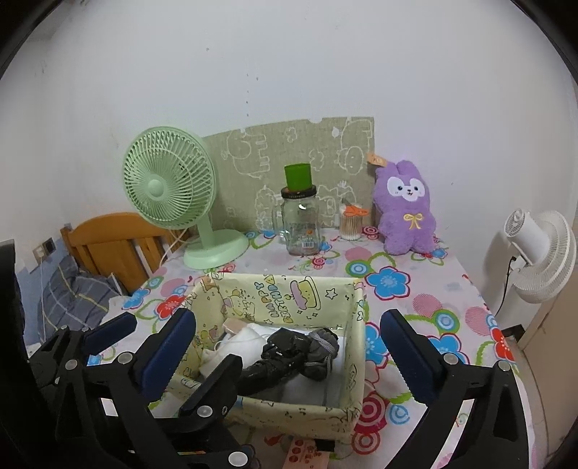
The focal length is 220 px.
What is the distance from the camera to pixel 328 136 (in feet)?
1.550

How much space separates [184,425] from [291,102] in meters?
0.564

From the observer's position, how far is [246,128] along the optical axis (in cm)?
48.9

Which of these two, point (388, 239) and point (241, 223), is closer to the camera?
point (388, 239)

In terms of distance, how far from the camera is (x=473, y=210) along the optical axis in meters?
0.477

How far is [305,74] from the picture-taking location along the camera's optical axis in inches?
15.74

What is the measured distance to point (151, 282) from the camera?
17.80 inches

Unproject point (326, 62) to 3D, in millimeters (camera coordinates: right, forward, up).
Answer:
(90, 376, 428)

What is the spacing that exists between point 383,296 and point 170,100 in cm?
70.0

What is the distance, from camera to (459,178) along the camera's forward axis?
448 millimetres

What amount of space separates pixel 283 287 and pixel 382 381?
165mm

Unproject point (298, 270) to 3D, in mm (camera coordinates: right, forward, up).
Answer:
(21, 431, -44)

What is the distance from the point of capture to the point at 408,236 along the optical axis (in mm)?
400

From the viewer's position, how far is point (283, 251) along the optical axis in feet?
1.647

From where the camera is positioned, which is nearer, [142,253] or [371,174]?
[371,174]

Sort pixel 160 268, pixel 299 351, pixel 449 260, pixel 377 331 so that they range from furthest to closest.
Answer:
1. pixel 160 268
2. pixel 449 260
3. pixel 377 331
4. pixel 299 351

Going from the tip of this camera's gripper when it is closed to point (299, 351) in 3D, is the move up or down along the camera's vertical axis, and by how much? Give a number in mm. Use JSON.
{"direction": "down", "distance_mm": 63}

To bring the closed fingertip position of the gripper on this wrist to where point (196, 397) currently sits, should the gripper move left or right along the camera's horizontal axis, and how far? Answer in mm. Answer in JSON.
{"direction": "left", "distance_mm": 43}

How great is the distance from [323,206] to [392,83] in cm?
37.1

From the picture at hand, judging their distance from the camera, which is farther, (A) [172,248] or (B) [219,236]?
(A) [172,248]

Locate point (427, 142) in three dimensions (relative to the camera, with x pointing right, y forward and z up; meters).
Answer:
(0.348, 0.427, 0.260)

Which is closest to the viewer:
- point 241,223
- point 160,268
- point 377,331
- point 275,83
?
point 377,331

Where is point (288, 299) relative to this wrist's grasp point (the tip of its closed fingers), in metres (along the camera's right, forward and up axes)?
(0.001, 0.131, -0.026)

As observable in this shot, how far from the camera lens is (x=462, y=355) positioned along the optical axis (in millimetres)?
199

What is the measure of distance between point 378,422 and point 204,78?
0.740 metres

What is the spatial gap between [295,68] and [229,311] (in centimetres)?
52.9

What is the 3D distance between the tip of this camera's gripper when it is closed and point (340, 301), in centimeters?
13.2
